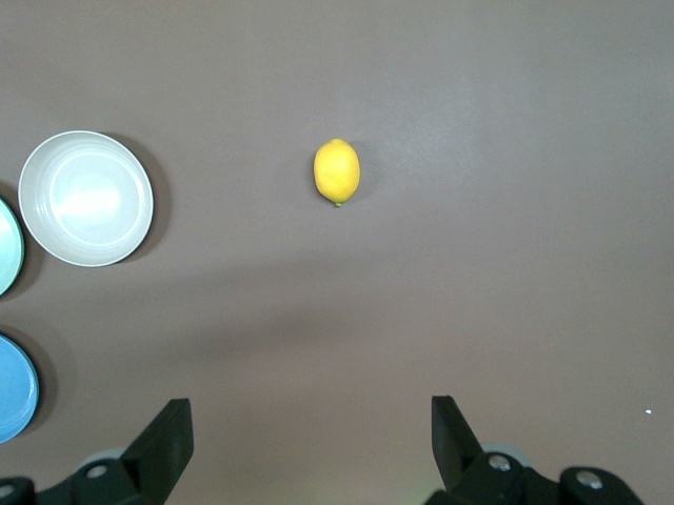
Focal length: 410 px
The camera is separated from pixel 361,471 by 674 mm.
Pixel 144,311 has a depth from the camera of 643 mm.
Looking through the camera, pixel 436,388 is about 650 mm away.
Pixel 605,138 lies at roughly 591 mm from the camera.
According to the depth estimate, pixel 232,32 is 582 mm from the camera.
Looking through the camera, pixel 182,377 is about 657 mm away.
